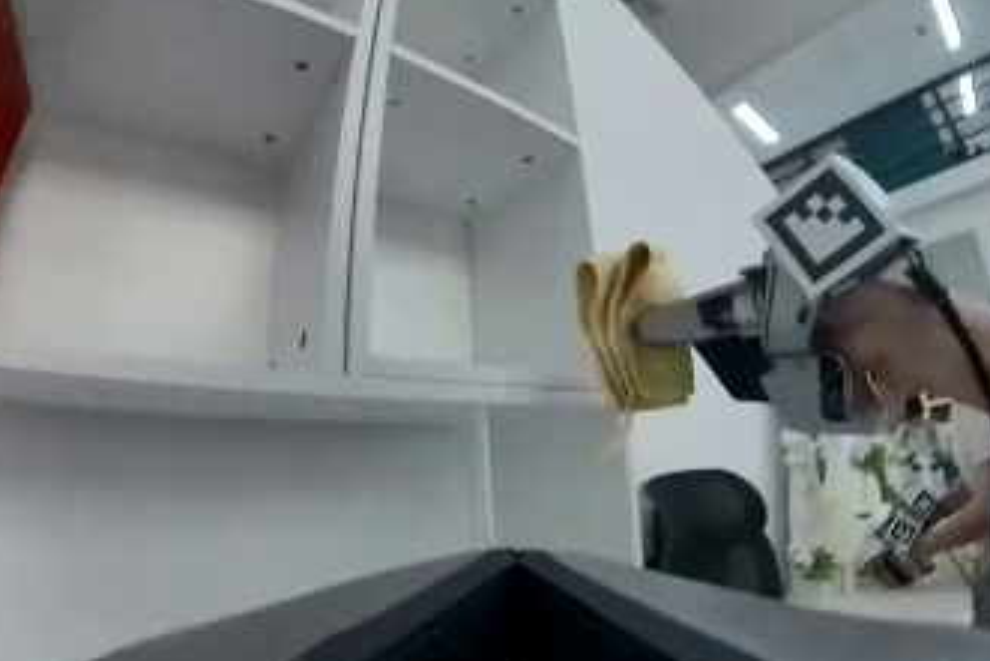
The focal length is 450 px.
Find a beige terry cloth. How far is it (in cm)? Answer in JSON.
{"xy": [620, 288], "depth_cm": 34.8}
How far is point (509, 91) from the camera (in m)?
0.671
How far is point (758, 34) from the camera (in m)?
3.262
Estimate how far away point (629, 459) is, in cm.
45.0
